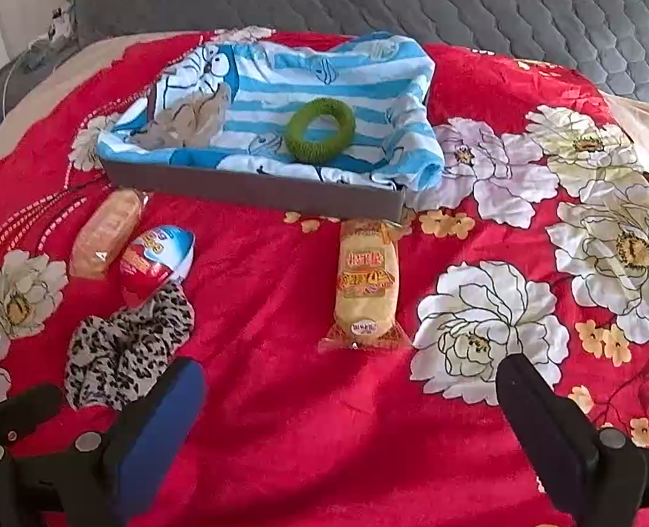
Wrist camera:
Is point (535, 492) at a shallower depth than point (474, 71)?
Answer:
Yes.
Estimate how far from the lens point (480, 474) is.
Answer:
17.2 cm.
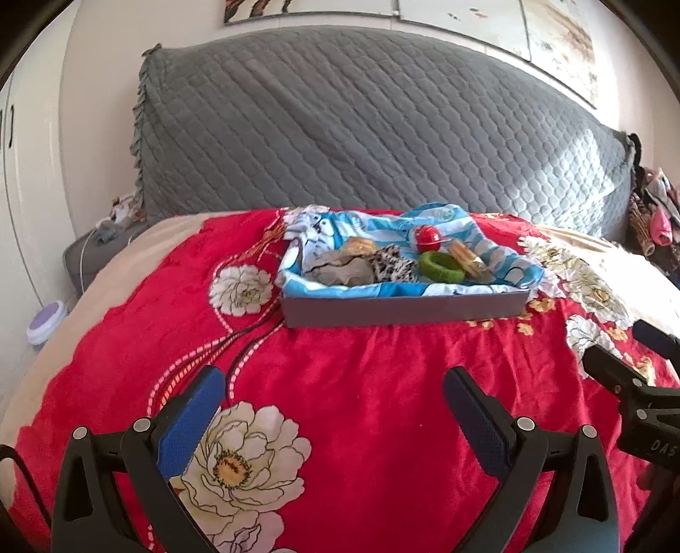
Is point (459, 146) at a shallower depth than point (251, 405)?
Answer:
No.
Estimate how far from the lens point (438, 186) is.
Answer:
63.3 cm.
